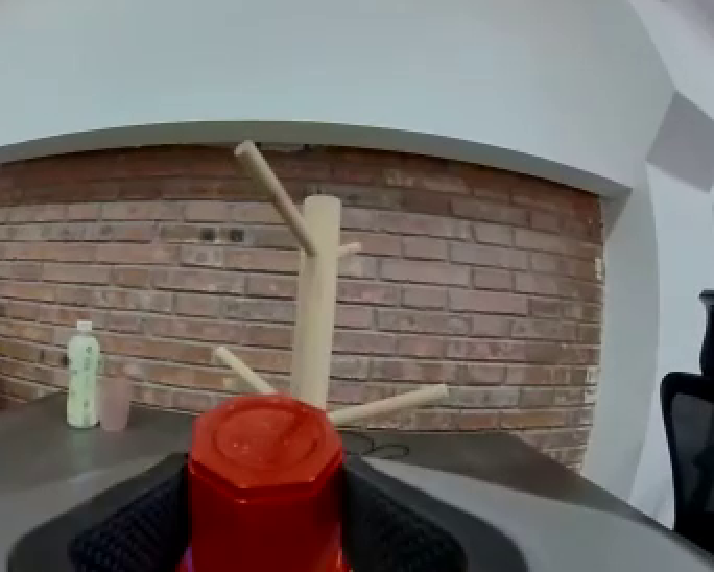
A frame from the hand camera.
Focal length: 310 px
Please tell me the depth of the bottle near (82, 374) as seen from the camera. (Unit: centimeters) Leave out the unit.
43.6
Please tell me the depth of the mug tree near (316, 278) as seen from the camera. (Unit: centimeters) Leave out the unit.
16.8
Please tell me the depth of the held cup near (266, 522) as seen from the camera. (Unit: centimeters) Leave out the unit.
7.2
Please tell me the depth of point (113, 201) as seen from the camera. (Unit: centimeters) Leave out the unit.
65.0
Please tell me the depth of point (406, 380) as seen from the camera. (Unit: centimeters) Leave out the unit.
75.9
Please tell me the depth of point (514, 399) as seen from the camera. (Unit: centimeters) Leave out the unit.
81.6
